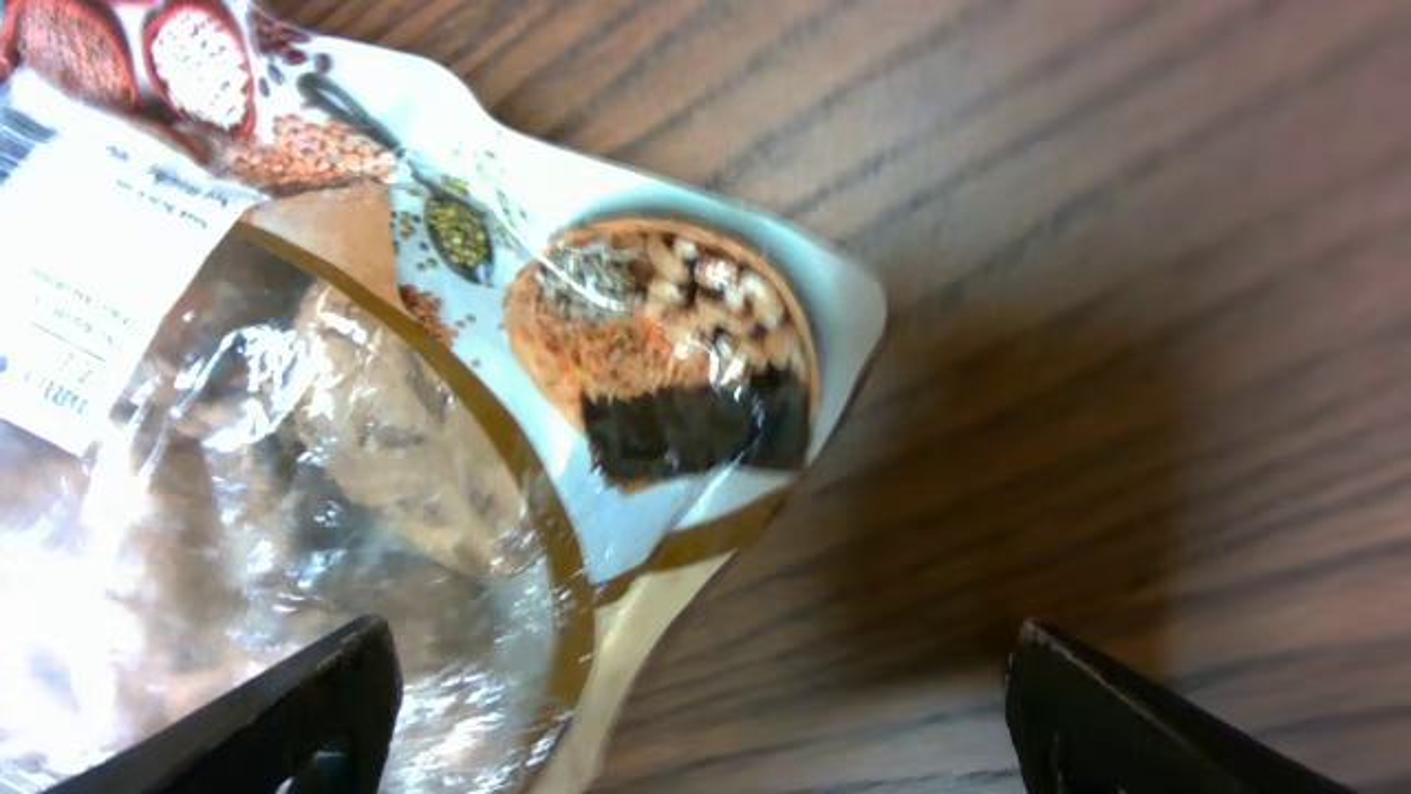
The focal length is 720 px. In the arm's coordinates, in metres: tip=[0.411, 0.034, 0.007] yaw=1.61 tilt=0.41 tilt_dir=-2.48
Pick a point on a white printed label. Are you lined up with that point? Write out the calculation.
White printed label: pixel (120, 217)
Spot straight below the gripper: (727, 604)
Error right in the picture ≈ -0.085 m
Error up in the picture ≈ 0.059 m
Picture right, in the arm's axes = (cos(yaw), sin(yaw)) = (cos(1.61), sin(1.61)) = (-0.039, 0.999)
Picture up, in the arm's axes = (-sin(yaw), cos(yaw)) = (-0.999, -0.039)
Move = error right × picture right + error up × picture up = -0.085 × (-0.039, 0.999) + 0.059 × (-0.999, -0.039) = (-0.056, -0.087) m
Goal = tip + move = (0.411, 0.034) + (-0.056, -0.087) = (0.355, -0.053) m
Length of the move = √((-0.056)² + (-0.087)²) = 0.103 m
Lined up (within 0.02 m)? 0.103 ≥ 0.02, so no
